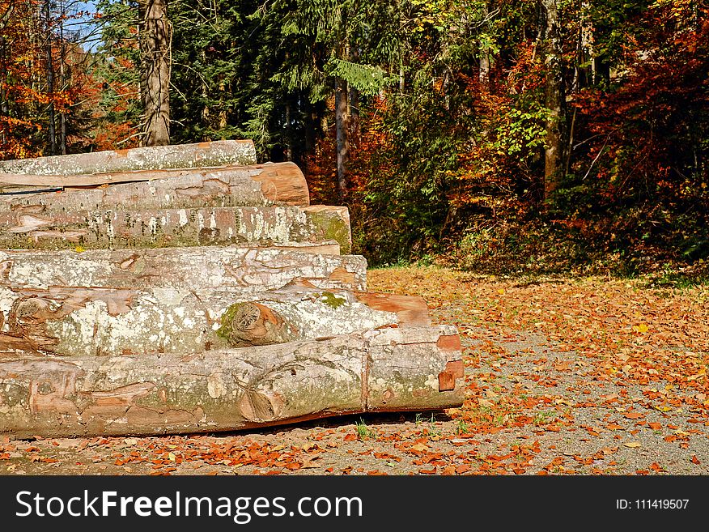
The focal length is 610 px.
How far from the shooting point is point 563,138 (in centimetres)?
1741

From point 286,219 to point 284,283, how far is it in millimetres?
1089

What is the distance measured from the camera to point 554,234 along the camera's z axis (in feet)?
55.0

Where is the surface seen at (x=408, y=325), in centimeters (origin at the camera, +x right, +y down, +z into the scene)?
(51, 55, 577)

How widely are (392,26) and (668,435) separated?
1632 centimetres

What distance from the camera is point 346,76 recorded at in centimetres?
2084

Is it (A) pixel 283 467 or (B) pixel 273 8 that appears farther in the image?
(B) pixel 273 8

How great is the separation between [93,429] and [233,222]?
10.2 ft

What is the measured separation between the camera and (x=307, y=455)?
493cm

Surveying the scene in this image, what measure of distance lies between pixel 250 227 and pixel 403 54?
51.7 feet

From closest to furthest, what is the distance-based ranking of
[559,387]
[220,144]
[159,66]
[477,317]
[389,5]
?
[559,387], [220,144], [477,317], [159,66], [389,5]

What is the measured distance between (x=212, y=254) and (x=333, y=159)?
21.5m

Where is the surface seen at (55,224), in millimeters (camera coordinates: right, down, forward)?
(-3593, -496, 7383)

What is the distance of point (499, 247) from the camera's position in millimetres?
17953

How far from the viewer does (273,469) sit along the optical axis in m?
4.66

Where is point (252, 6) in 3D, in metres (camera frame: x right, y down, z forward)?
(-4.48, -11.36, 26.87)

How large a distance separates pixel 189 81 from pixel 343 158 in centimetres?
830

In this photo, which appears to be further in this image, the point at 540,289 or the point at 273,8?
the point at 273,8

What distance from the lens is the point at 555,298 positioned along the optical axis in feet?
40.0

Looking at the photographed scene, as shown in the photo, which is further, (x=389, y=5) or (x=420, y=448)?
(x=389, y=5)

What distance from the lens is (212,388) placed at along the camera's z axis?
5.02 m

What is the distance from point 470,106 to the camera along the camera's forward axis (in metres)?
18.8

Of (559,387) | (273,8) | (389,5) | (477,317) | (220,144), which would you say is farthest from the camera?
(273,8)
